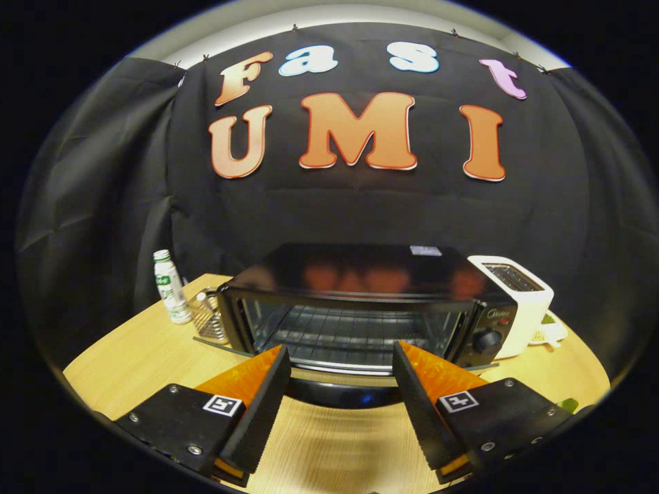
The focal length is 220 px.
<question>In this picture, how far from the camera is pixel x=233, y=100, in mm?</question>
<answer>604 millimeters</answer>
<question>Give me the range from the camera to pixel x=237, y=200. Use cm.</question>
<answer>71 centimeters</answer>
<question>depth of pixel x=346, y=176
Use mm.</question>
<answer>606 millimeters</answer>
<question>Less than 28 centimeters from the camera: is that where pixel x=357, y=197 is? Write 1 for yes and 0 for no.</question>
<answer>0</answer>
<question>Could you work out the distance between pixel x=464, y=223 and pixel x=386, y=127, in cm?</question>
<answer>39 centimeters</answer>
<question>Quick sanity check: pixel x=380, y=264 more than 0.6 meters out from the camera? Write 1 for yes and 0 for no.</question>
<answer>0</answer>
